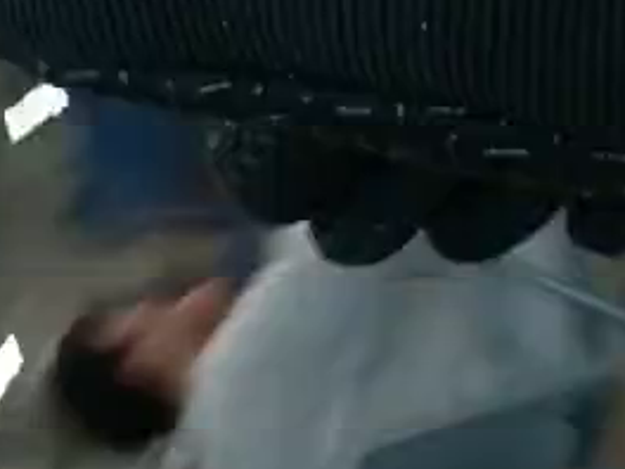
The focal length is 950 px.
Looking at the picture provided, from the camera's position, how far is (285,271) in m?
1.23

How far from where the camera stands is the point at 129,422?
1.37m

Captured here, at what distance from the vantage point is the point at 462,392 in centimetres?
123.5

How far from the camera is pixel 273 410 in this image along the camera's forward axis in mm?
1230

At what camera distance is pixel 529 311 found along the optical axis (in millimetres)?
1294

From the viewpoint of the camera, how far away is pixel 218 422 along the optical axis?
1.27 meters

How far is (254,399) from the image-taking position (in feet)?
4.05

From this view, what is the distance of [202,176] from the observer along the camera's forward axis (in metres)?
1.92

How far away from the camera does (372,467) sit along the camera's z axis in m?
1.21
